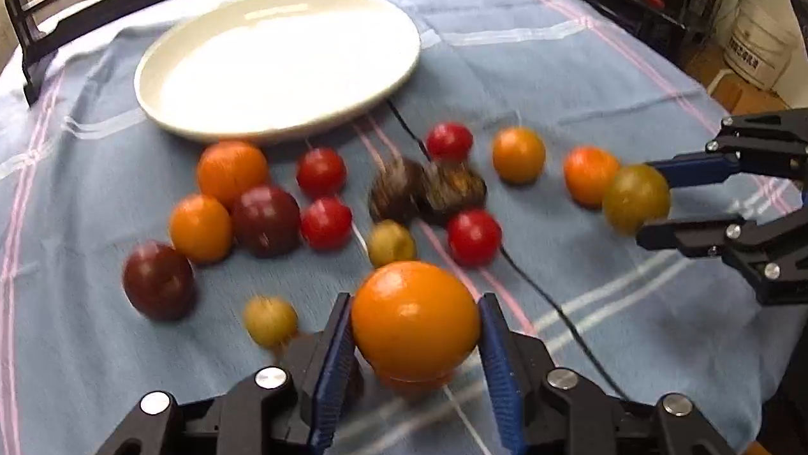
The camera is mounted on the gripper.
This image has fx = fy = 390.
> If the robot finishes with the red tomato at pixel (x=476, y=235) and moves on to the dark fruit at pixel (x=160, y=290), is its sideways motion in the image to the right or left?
left
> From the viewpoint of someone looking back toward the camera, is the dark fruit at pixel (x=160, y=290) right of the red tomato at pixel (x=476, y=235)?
yes
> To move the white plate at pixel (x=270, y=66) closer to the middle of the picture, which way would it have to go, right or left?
right
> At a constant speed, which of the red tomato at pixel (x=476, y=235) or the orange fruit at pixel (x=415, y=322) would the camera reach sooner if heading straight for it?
the orange fruit
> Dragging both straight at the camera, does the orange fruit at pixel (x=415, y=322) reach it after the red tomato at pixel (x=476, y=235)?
no
